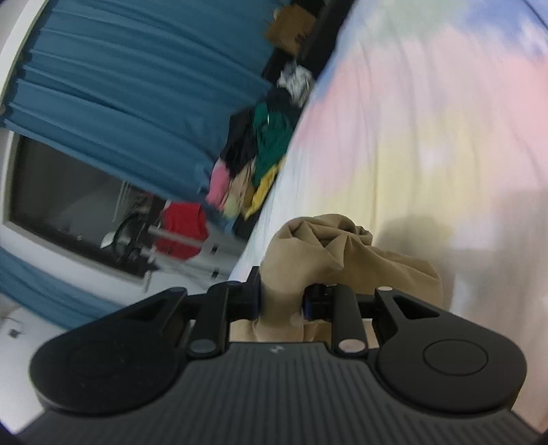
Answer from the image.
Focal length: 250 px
How far is the spot at pixel (105,68) to the spot at pixel (65,187)? [m] A rough figure will do.
Answer:
0.9
What's the depth to the spot at pixel (222,55)? [m] A rough figure will do.
Answer:
1.4
What is the depth value of the spot at pixel (182,144)? [m] A rough figure will do.
Answer:
1.5
